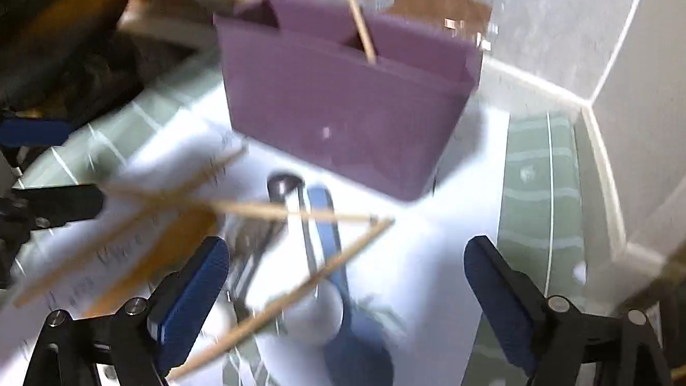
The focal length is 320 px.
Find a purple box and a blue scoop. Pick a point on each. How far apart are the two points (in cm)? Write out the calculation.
Purple box: pixel (304, 90), depth ≈ 20.9 cm
Blue scoop: pixel (358, 360), depth ≈ 14.9 cm
Difference across the image ≈ 16.2 cm
Depth difference = 20.9 - 14.9 = 6.0 cm
Straight-line distance = √(difference across the image² + depth difference²) = √(16.2² + 6.0²) = 17.3 cm
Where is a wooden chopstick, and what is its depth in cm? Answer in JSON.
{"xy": [256, 322], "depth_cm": 15.8}
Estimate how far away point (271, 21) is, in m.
0.261
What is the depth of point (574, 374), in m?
0.039
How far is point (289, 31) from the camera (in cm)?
26.9
